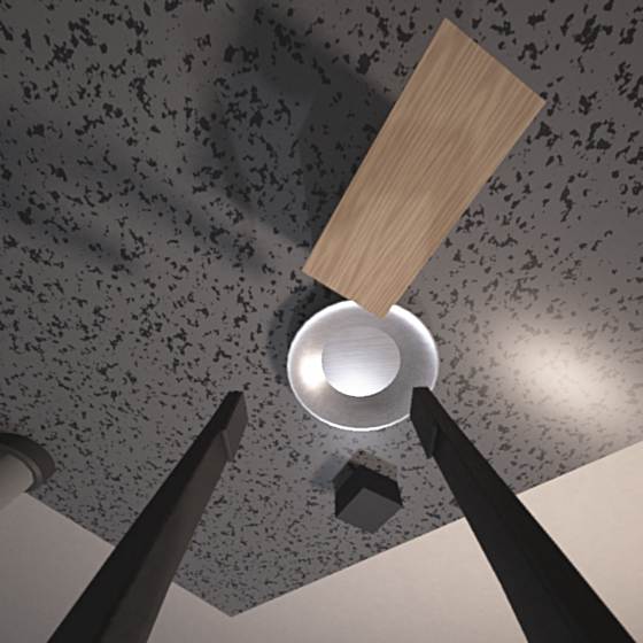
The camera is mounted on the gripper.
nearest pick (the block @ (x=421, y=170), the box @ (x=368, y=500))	The block
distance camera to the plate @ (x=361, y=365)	26.7 centimeters
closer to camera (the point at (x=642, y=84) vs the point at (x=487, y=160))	The point at (x=487, y=160)
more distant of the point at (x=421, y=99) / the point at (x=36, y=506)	The point at (x=36, y=506)
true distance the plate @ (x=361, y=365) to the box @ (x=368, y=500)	16.7 centimeters
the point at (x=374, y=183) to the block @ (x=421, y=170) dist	2.4 centimeters
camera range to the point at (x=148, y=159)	21.3 centimeters
